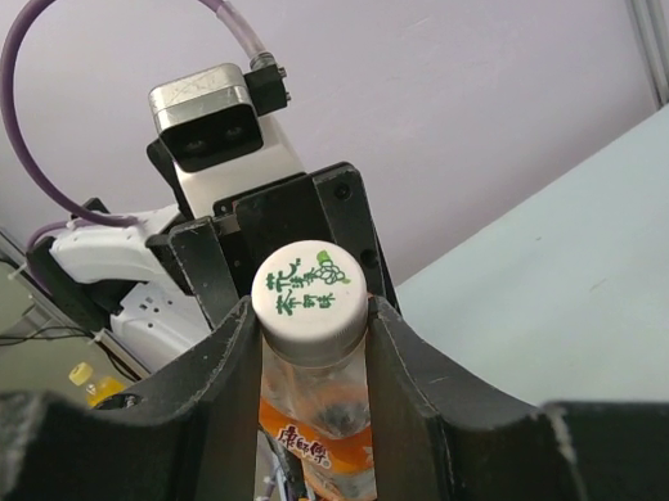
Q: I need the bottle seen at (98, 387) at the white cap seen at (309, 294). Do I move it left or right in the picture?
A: right
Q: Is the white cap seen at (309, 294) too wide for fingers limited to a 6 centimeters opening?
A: no
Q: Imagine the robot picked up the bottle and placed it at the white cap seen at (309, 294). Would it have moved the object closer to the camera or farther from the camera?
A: closer
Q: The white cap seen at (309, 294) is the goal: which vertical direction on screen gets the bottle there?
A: up
